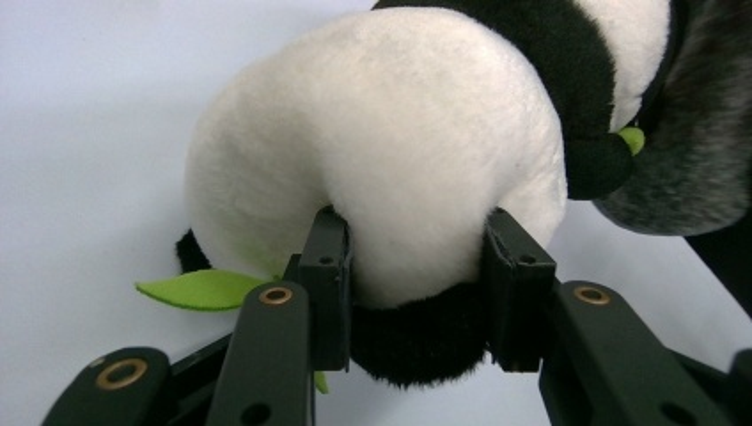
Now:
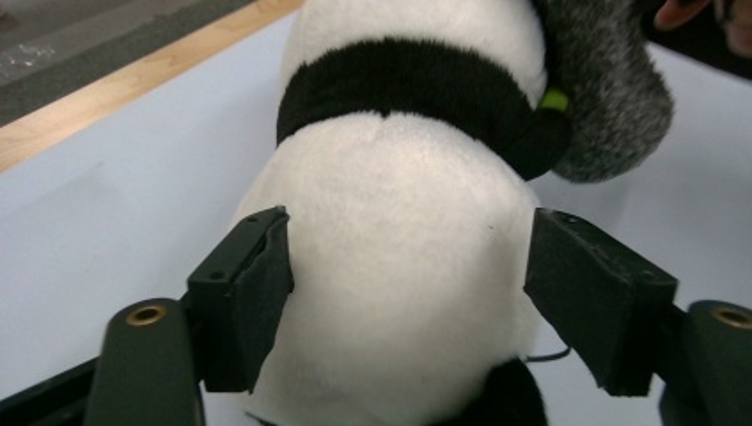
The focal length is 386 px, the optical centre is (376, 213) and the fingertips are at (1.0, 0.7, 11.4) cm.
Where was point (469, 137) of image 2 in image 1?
[544, 88]
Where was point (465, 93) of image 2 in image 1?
[567, 56]
